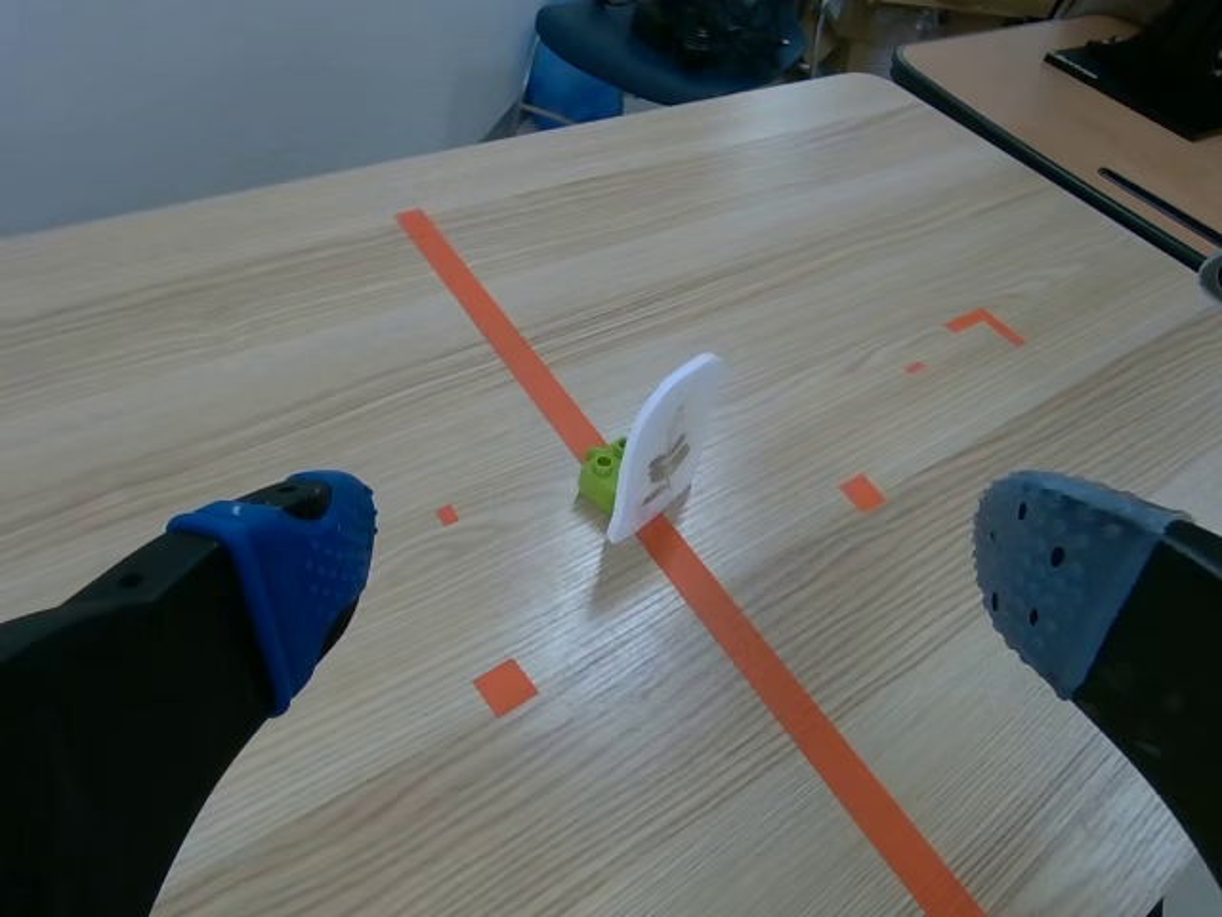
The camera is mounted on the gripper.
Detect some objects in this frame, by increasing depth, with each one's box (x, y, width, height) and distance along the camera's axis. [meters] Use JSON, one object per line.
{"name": "green toy block", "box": [579, 437, 47, 77], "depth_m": 0.360}
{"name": "blue chair", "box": [535, 0, 271, 105], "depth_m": 1.511}

